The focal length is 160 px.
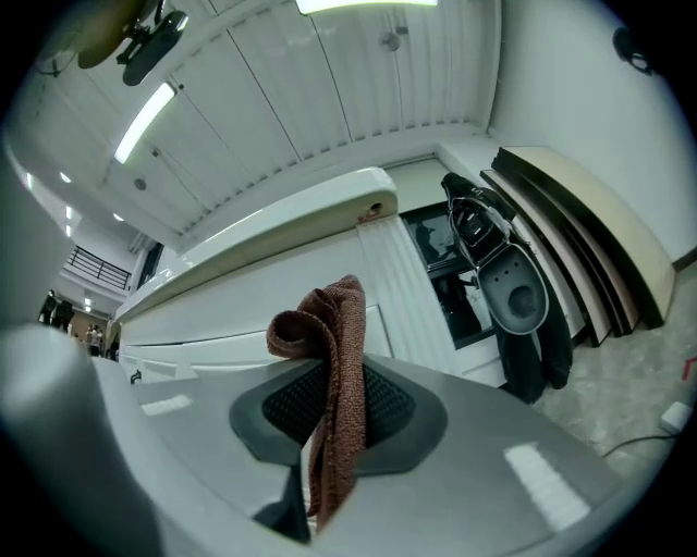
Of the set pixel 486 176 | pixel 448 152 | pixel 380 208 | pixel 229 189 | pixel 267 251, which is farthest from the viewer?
pixel 229 189

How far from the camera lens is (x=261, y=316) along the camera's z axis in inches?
6.93

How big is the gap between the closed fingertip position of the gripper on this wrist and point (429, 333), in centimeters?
8.0

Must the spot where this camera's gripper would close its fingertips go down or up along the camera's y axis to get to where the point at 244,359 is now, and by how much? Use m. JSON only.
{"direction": "down", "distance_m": 0.042}

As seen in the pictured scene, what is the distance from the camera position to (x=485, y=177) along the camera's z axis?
3.966 feet

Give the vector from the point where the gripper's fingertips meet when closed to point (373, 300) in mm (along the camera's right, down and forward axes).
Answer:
(30, -27, 45)

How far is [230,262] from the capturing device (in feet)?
0.637

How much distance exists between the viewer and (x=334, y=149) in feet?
6.155

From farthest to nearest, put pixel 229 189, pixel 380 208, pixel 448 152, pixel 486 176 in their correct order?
pixel 229 189
pixel 448 152
pixel 486 176
pixel 380 208

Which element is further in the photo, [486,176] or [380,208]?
[486,176]

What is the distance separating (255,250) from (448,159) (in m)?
2.347

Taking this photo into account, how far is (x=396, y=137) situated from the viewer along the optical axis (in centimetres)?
173.0

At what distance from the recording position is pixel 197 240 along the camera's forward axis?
225.4cm

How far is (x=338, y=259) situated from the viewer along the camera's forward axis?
7.06 inches

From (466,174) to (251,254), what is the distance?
2117 mm

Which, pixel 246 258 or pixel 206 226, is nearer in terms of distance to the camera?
pixel 246 258

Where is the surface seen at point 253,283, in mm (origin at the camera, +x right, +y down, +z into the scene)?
(-125, 14, 198)

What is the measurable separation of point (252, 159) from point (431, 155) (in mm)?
2395

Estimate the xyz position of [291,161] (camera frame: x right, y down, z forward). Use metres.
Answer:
(-0.775, -1.520, 1.917)

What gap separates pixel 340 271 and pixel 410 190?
1.924m

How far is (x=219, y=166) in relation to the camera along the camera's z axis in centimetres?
165.2

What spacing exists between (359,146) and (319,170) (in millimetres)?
615

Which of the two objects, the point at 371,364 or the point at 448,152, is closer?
the point at 371,364

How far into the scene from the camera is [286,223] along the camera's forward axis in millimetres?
170

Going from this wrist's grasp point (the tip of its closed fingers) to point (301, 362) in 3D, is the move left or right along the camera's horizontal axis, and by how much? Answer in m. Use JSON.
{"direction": "left", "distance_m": 0.020}

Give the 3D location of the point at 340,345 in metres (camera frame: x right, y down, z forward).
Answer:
(-0.005, 0.044, 0.095)

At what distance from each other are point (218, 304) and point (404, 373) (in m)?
0.254
